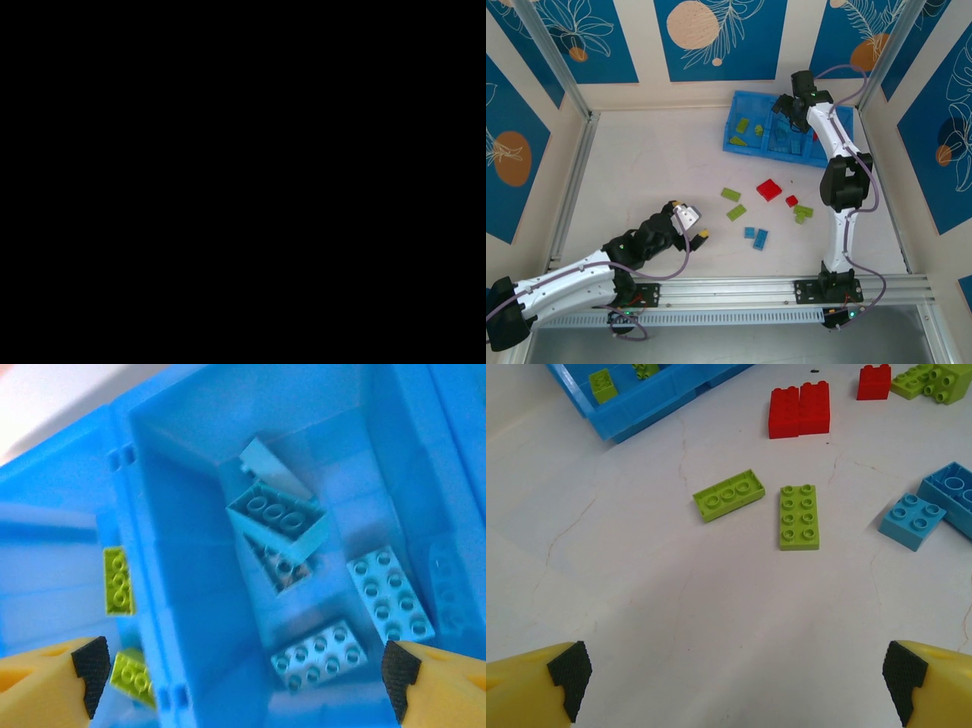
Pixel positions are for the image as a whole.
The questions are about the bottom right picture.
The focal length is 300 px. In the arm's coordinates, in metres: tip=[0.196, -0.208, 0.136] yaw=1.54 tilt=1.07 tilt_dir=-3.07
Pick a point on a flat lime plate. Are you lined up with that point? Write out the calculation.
Flat lime plate: at (729, 494)
Where the gripper would land if it went straight down: (772, 705)
Gap right in the picture ≈ -0.024 m
Gap up in the picture ≈ 0.179 m
Picture right, in the arm's axes = (cos(yaw), sin(yaw)) = (cos(1.54), sin(1.54)) = (0.031, 1.000)
Picture up, in the arm's axes = (-sin(yaw), cos(yaw)) = (-1.000, 0.031)
Move = gap right · picture right + gap up · picture up = -0.024 · (0.031, 1.000) + 0.179 · (-1.000, 0.031) = (-0.180, -0.018) m
Goal = tip + move = (0.196, -0.208) + (-0.180, -0.018) = (0.016, -0.226) m
Length of the move = √((-0.180)² + (-0.018)²) = 0.181 m
Lined up (within 0.02 m)? 0.181 ≥ 0.02, so no
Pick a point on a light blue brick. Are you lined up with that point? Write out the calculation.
Light blue brick: at (913, 521)
Where the gripper would land if it went straight down: (772, 705)
Gap right in the picture ≈ 0.115 m
Gap up in the picture ≈ 0.113 m
Picture right, in the arm's axes = (cos(yaw), sin(yaw)) = (cos(1.54), sin(1.54)) = (0.031, 1.000)
Picture up, in the arm's axes = (-sin(yaw), cos(yaw)) = (-1.000, 0.031)
Move = gap right · picture right + gap up · picture up = 0.115 · (0.031, 1.000) + 0.113 · (-1.000, 0.031) = (-0.109, 0.119) m
Goal = tip + move = (0.196, -0.208) + (-0.109, 0.119) = (0.087, -0.089) m
Length of the move = √((-0.109)² + 0.119²) = 0.161 m
Lined up (within 0.02 m)? 0.161 ≥ 0.02, so no
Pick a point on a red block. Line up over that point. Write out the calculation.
Red block: at (799, 409)
Where the gripper would land if it went straight down: (772, 705)
Gap right in the picture ≈ 0.057 m
Gap up in the picture ≈ 0.277 m
Picture right, in the arm's axes = (cos(yaw), sin(yaw)) = (cos(1.54), sin(1.54)) = (0.031, 1.000)
Picture up, in the arm's axes = (-sin(yaw), cos(yaw)) = (-1.000, 0.031)
Move = gap right · picture right + gap up · picture up = 0.057 · (0.031, 1.000) + 0.277 · (-1.000, 0.031) = (-0.275, 0.066) m
Goal = tip + move = (0.196, -0.208) + (-0.275, 0.066) = (-0.079, -0.142) m
Length of the move = √((-0.275)² + 0.066²) = 0.283 m
Lined up to begin with (within 0.02 m)? 0.283 ≥ 0.02, so no
